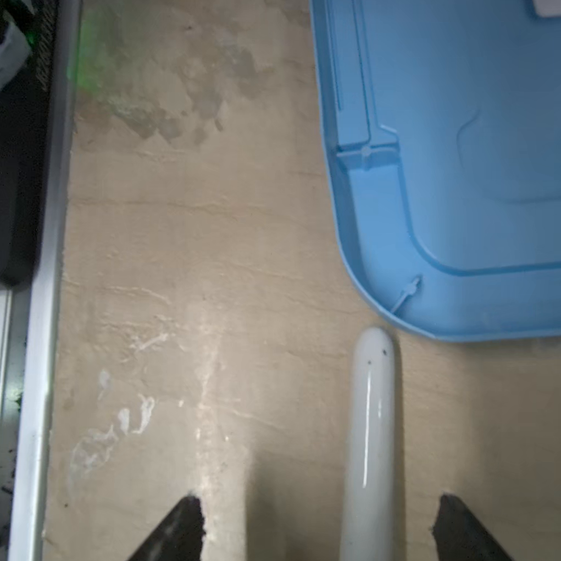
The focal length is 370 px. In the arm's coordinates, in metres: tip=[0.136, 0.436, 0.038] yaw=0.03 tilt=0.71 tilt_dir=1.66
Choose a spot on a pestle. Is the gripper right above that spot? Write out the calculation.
Pestle: at (371, 432)
Where the gripper would land: (319, 501)
Gap right in the image ≈ 0.016 m
Gap up in the image ≈ 0.021 m
Image right, in the arm's axes = (cos(yaw), sin(yaw)) = (cos(0.03), sin(0.03)) = (1.000, 0.030)
Image up, in the arm's axes = (-sin(yaw), cos(yaw)) = (-0.030, 1.000)
Move = gap right * image right + gap up * image up = 0.016 * (1.000, 0.030) + 0.021 * (-0.030, 1.000) = (0.015, 0.021) m
New position = tip + move = (0.136, 0.436) + (0.015, 0.021) = (0.151, 0.457) m
Length of the move = sqrt(0.015^2 + 0.021^2) = 0.026 m
Lined up (within 0.02 m)? 0.026 >= 0.02, so no
